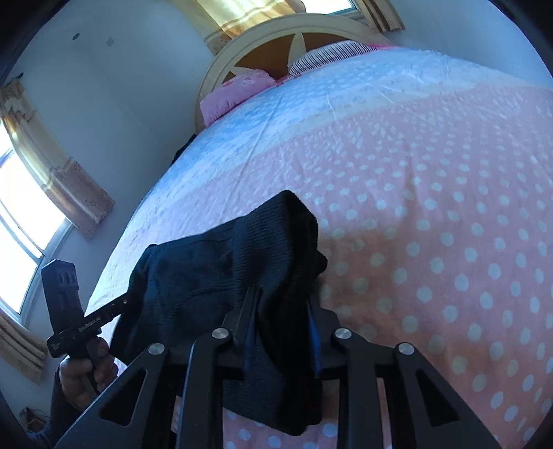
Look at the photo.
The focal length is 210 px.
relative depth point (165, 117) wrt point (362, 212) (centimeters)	151
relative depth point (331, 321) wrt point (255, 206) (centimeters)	-17
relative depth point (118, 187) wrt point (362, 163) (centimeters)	117
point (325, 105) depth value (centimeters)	39
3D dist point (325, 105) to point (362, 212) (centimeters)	35
